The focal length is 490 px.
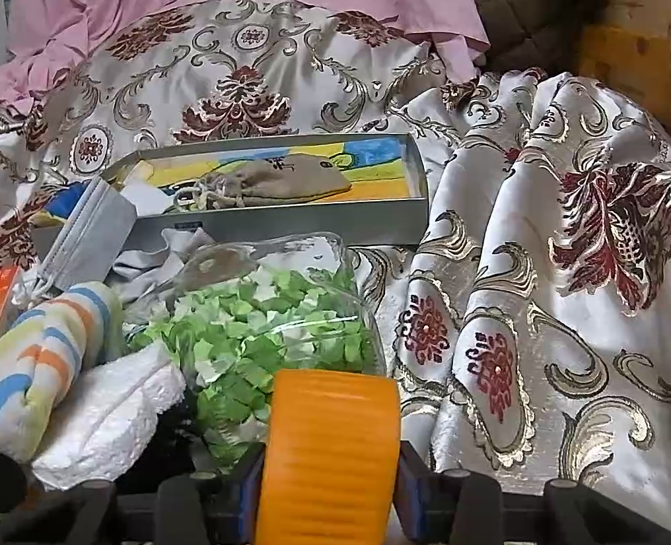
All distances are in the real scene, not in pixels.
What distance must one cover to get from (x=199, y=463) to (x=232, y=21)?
725 millimetres

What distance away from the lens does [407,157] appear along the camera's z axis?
54.3cm

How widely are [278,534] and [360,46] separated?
69.3 cm

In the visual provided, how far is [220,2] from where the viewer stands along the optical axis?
0.752 m

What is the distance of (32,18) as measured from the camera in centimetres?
95.5

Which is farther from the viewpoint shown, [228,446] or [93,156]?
[93,156]

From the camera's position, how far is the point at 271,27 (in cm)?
69.6

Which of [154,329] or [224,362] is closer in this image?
[224,362]

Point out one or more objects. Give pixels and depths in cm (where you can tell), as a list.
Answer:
- band [329,470]
- towel [59,365]: 13.6 cm
- patterned bedspread [621,339]: 25.7 cm

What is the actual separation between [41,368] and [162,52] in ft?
2.243

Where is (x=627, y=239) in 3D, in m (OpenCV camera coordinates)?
(0.205, -0.029, 0.303)

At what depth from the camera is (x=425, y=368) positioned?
0.844 ft

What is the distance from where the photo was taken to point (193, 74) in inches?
25.70

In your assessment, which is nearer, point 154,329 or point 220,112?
point 154,329

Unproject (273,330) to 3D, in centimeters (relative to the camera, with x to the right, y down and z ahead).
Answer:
(-3.0, 2.7, 23.3)

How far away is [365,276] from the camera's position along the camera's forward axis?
33.5 centimetres

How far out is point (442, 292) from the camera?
29.6cm

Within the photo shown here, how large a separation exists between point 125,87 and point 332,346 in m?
0.606
